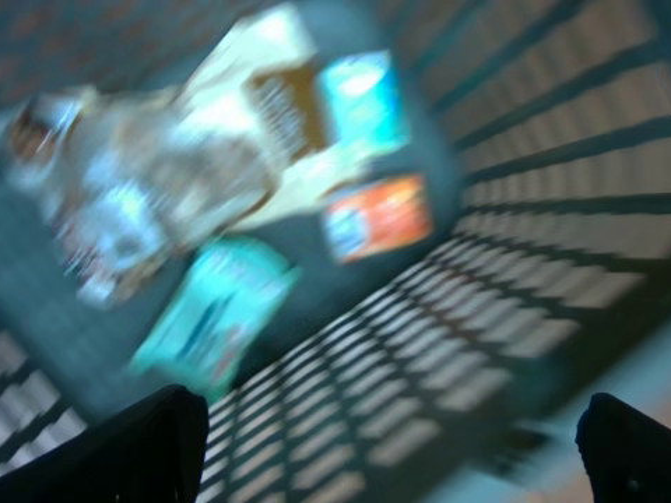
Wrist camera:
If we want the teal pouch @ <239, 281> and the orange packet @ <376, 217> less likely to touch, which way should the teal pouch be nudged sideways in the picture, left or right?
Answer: left
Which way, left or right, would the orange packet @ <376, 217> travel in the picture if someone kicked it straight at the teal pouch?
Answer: left
